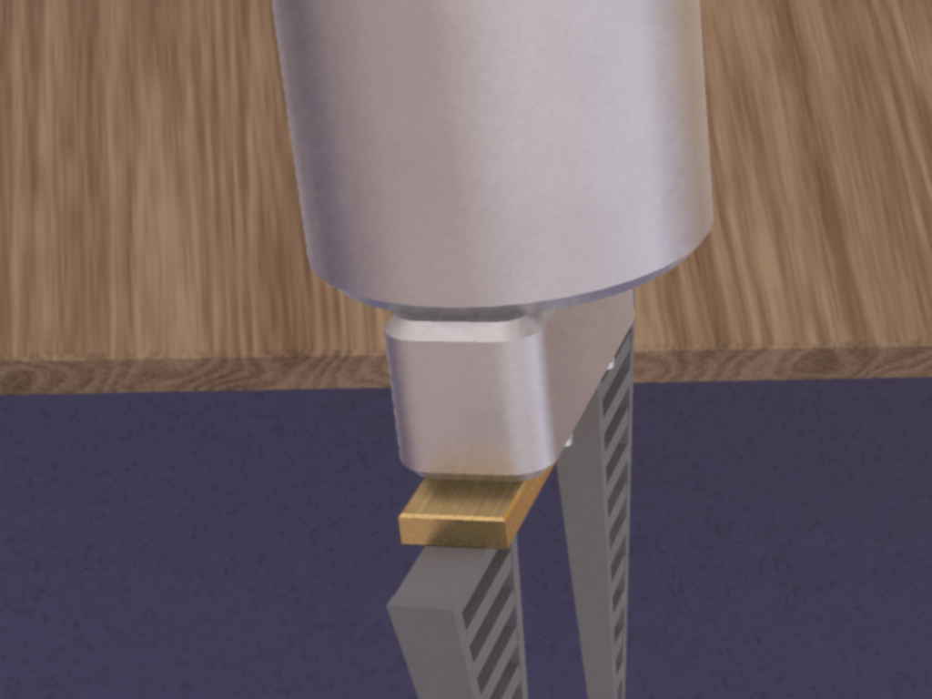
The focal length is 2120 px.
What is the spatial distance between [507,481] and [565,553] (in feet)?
3.904

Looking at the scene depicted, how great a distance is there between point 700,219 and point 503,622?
7.7 centimetres

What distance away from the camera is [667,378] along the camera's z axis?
810 mm

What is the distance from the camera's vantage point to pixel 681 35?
350mm

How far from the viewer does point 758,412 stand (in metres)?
1.625

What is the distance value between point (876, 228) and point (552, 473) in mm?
763

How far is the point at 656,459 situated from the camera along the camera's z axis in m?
1.592

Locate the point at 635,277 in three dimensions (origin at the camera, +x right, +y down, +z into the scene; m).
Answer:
(0.028, -0.012, 0.354)

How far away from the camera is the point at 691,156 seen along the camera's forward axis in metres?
0.359

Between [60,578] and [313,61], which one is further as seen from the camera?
[60,578]

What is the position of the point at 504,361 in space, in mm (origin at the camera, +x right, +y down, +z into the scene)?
(6, 2, 350)

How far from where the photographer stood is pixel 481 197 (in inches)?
13.46

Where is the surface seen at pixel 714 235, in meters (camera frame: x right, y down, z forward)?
(0.096, -0.044, 0.815)

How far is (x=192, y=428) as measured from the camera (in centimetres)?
154.4

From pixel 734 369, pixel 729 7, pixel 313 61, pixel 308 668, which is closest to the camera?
pixel 313 61

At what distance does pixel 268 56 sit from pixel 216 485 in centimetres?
74.1

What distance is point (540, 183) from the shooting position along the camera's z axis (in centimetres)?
34.1

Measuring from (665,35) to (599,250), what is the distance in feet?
0.120

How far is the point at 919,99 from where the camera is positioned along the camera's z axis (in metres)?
0.863

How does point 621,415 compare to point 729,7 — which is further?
point 729,7

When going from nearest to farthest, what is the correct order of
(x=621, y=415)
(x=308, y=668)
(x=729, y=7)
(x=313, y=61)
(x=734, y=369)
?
1. (x=313, y=61)
2. (x=621, y=415)
3. (x=734, y=369)
4. (x=729, y=7)
5. (x=308, y=668)

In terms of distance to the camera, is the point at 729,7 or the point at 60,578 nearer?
the point at 729,7

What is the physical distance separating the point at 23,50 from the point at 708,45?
272 mm
